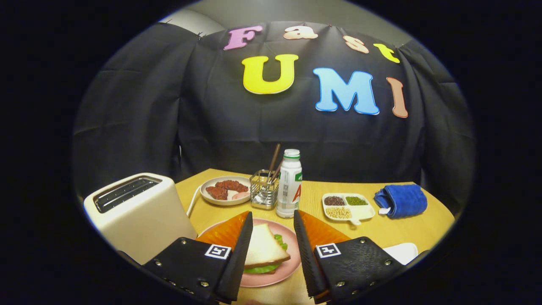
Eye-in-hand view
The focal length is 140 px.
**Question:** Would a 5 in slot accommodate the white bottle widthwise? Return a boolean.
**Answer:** True

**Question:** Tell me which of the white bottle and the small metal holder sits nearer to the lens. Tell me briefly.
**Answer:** Should be the white bottle.

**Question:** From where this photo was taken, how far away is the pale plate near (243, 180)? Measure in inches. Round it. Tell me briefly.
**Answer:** Maybe 22 in.

